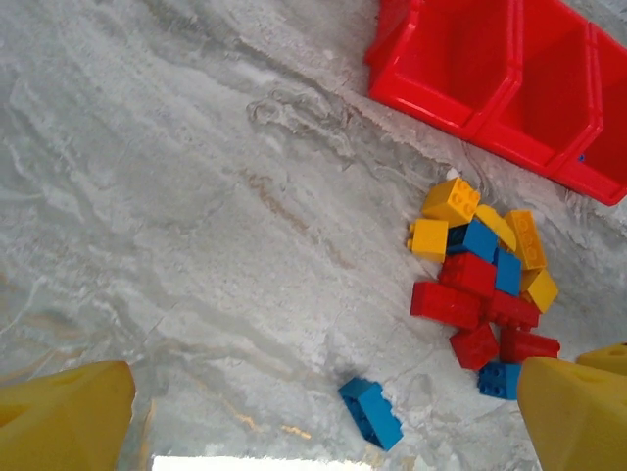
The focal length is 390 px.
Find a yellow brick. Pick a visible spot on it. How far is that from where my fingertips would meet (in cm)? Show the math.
Where the fingertips would meet: pixel (323, 380), depth ≈ 9.3 cm
Yellow brick: pixel (452, 201), depth ≈ 34.8 cm
Forward = object depth - fingertip depth = 34.8 - 9.3 = 25.5 cm
Right of the fingertips ≈ 12.0 cm
Down from the fingertips ≈ -6.6 cm
Total distance = sqrt(forward^2 + right^2 + down^2) = sqrt(25.5^2 + 12.0^2 + (-6.6)^2) = 28.9 cm
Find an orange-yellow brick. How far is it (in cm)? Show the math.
Position in the image: (530, 250)
Edges: (517, 210), (534, 268)
Apparent span = sqrt((534 - 517)^2 + (268 - 210)^2) = 60 px
Physical span ≈ 6.5 cm
Distance from the camera = focal length * physical span / apparent span = 390 * 6.5 / 60 = 42.2 cm
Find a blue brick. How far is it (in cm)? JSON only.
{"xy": [370, 411], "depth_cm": 28.5}
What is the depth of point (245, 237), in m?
0.300
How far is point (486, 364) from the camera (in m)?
0.366
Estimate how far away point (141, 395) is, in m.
0.251
